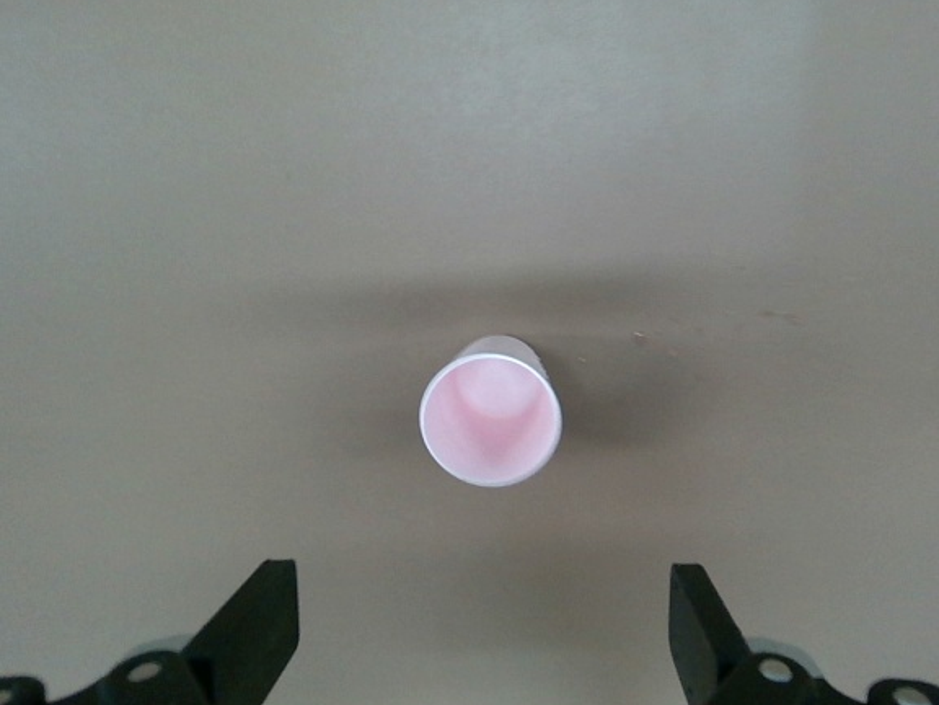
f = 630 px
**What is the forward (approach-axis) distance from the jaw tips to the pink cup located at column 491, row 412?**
approx. 265 mm

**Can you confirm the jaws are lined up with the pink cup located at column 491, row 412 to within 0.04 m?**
yes

